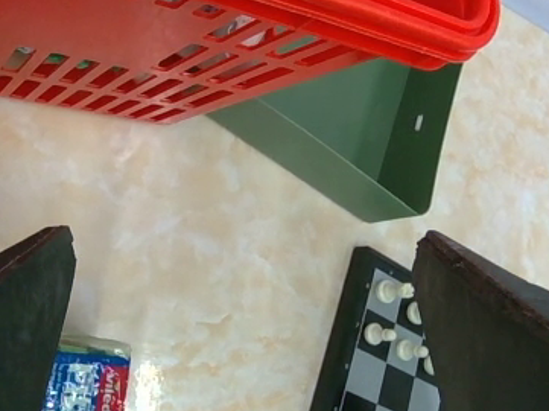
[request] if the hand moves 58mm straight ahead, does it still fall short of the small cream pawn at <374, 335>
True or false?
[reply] true
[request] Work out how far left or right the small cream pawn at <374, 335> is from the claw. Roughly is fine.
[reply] right: 103mm
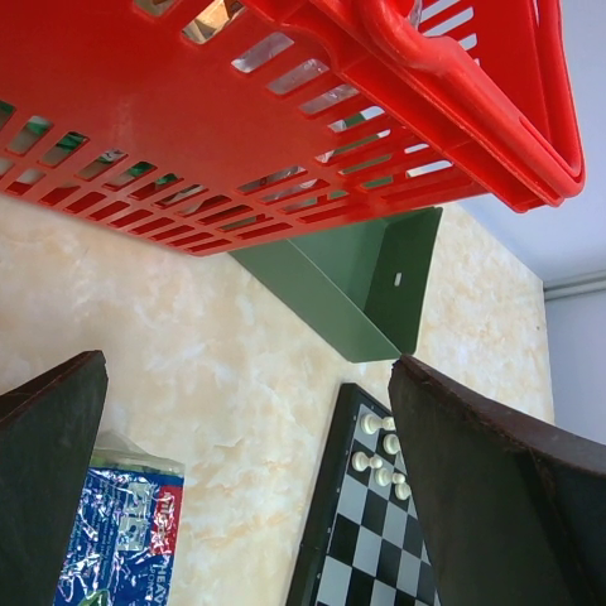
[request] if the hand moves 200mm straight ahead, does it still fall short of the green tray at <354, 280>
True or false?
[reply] true
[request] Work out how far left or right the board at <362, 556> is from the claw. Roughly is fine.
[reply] right: 99mm
